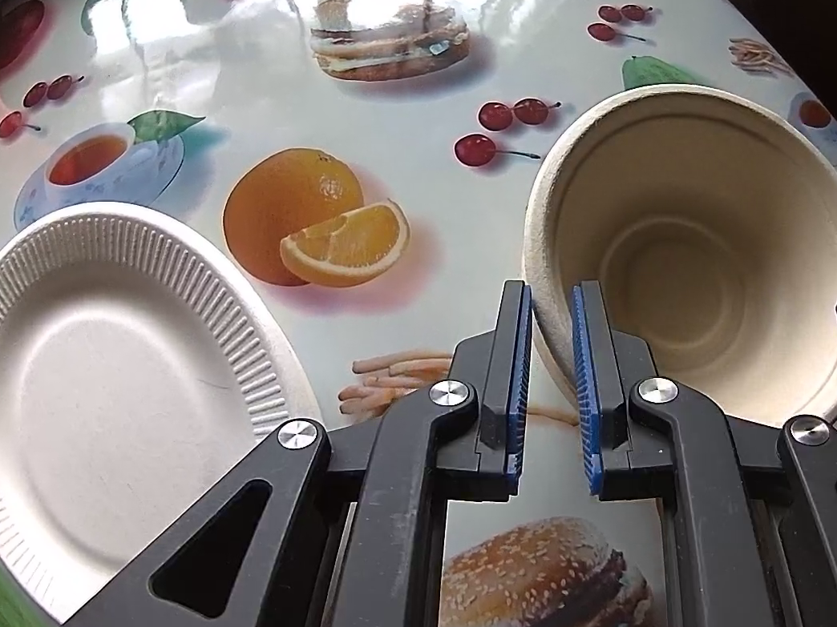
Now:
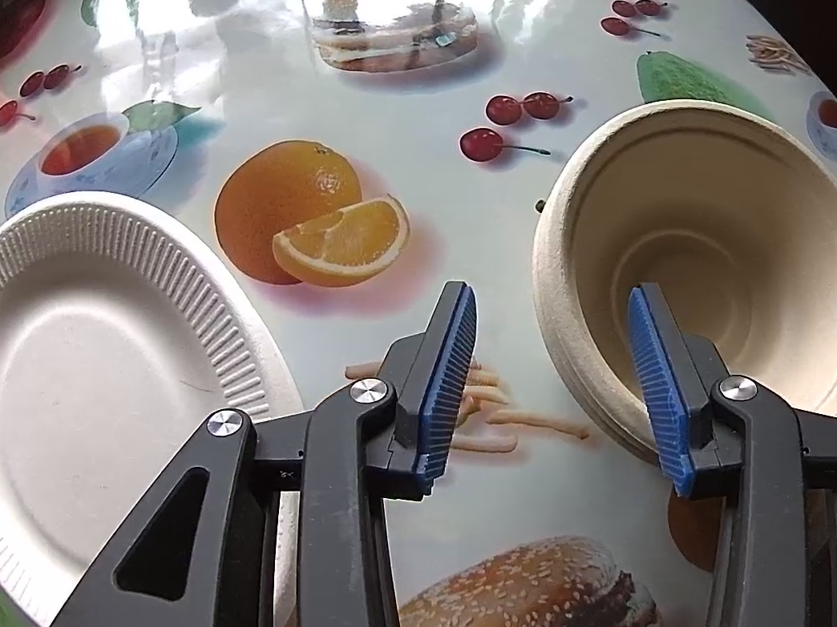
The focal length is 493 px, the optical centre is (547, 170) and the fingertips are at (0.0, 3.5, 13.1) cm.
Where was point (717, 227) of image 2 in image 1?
[709, 215]
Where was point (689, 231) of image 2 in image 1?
[679, 218]
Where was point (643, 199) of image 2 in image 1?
[631, 187]
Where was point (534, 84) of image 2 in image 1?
[523, 90]
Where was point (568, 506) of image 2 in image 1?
[561, 488]
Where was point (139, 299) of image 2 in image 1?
[155, 303]
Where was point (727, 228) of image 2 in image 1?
[720, 216]
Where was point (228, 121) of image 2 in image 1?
[232, 130]
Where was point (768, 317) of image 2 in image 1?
[761, 308]
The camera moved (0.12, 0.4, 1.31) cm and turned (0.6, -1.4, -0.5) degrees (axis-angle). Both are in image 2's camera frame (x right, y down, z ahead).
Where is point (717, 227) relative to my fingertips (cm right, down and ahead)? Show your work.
In image 1: (709, 215)
Lens distortion: small
With the camera's turn undone = (709, 215) rotated by (-0.6, 1.4, 0.5) degrees = (722, 222)
Disparity in x = 722 - 717 = 5 px, too small to triangulate
Depth by eye ≈ 19.1 cm
Right of the camera ≈ 6.9 cm
Down from the camera ≈ 2.3 cm
From the fingertips = (right, down, depth) - fingertips = (6.9, 2.3, 19.1) - (0.0, 3.5, 13.1) = (6.9, -1.2, 6.0) cm
Is that point where the fingertips would close? no
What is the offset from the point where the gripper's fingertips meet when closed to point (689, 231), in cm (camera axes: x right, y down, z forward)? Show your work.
In image 1: (679, 218)
Lens distortion: small
With the camera's turn undone = (679, 218) rotated by (-0.6, 1.4, 0.5) degrees = (692, 225)
Disparity in y = 225 - 231 = -6 px, too small to triangulate
Depth by eye ≈ 19.2 cm
Right of the camera ≈ 5.7 cm
Down from the camera ≈ 2.5 cm
From the fingertips = (right, down, depth) - fingertips = (5.7, 2.5, 19.2) - (0.0, 3.5, 13.1) = (5.7, -1.0, 6.1) cm
Is that point where the fingertips would close? no
